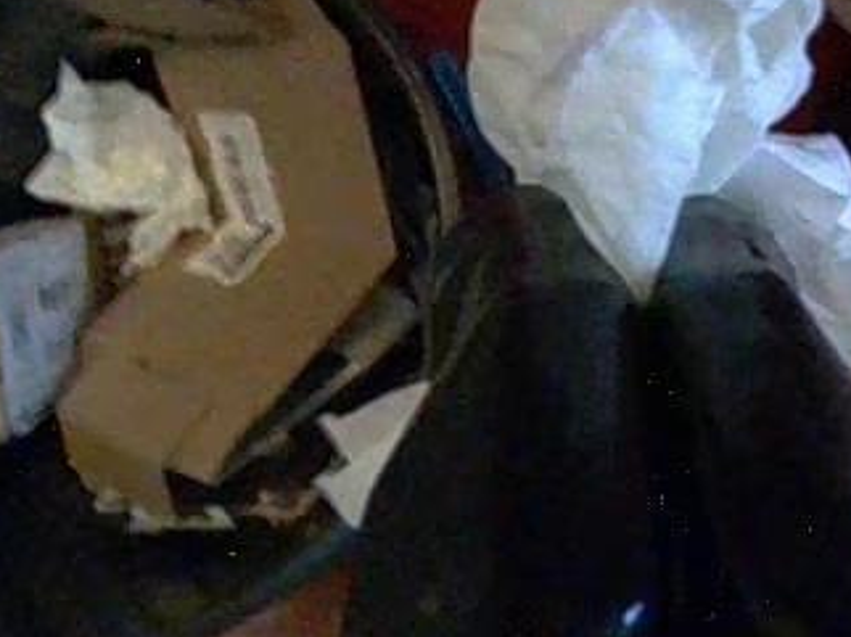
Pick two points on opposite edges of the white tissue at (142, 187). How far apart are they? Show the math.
Physical span ~ 9.8 cm
Opposite edges: (43, 109), (199, 231)
Apparent span = sqrt((199 - 43)**2 + (231 - 109)**2) = 198 px
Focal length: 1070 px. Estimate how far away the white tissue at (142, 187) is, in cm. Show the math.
Depth = focal length * physical span / apparent span = 1070 * 9.8 / 198 = 53.0 cm
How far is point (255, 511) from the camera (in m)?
0.449
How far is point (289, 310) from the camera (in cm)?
48.9
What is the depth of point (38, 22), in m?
0.494
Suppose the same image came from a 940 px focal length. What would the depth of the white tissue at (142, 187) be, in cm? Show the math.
Depth = focal length * physical span / apparent span = 940 * 9.8 / 198 = 46.5 cm
